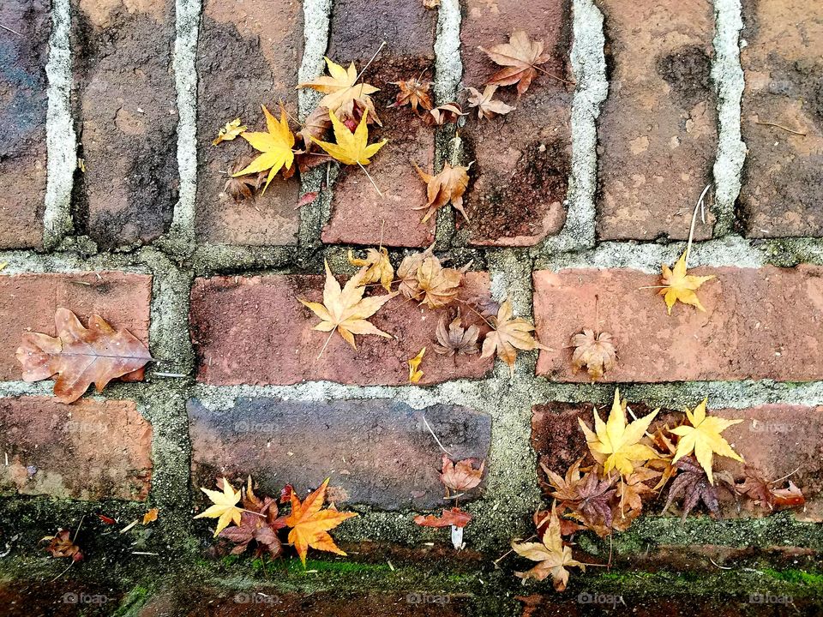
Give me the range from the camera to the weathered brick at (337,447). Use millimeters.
~565 mm
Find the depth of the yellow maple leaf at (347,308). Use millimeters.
~555 mm
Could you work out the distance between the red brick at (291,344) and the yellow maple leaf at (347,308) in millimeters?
~45 mm
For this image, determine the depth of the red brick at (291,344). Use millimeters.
~560 mm
